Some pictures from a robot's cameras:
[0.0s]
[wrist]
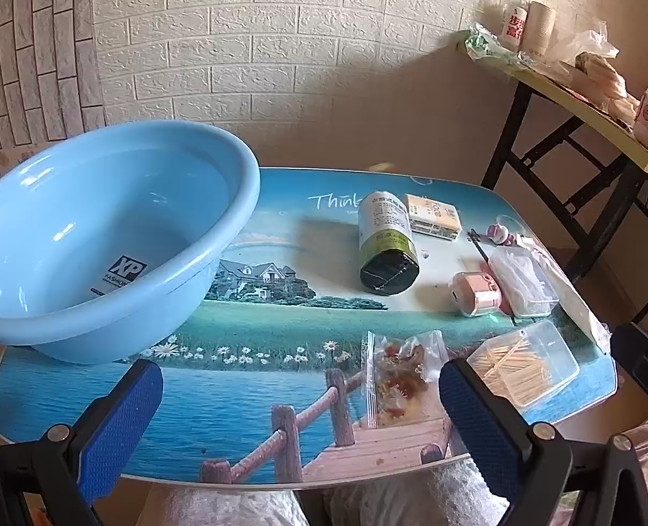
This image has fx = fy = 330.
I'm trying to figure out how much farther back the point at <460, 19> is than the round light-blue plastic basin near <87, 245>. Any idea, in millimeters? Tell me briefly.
It's 341 mm farther away.
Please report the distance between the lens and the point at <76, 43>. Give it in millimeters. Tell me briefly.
500 mm, roughly.
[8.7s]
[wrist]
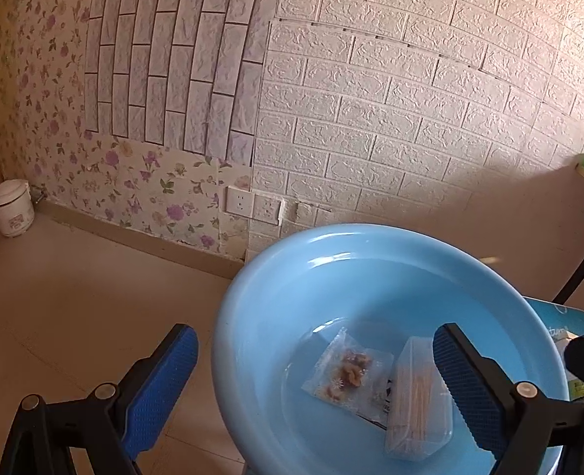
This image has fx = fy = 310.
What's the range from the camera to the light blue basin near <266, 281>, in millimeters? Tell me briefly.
Estimated at 210 mm.
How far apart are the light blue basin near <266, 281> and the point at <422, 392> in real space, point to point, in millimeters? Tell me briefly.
roughly 137 mm
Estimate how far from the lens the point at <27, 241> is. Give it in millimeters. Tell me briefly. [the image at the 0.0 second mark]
212 mm.
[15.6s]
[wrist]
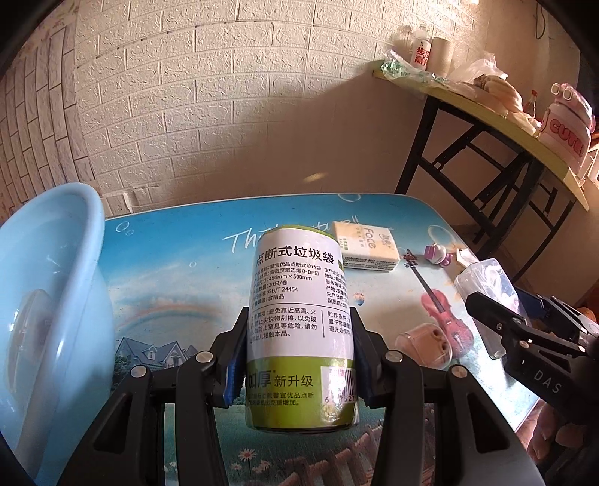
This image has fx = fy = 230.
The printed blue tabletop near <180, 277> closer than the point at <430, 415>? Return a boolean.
false
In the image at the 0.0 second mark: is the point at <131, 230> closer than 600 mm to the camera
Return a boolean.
true
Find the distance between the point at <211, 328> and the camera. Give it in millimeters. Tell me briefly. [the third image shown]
Roughly 157 mm from the viewpoint.
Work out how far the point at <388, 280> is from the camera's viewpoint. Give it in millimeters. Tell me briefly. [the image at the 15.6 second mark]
The depth is 207 mm.
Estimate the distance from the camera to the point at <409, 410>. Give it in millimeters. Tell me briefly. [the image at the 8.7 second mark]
Depth: 173 mm.
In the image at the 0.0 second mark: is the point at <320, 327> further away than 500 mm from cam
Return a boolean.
false
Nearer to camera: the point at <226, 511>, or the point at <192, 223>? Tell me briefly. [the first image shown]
The point at <226, 511> is nearer.
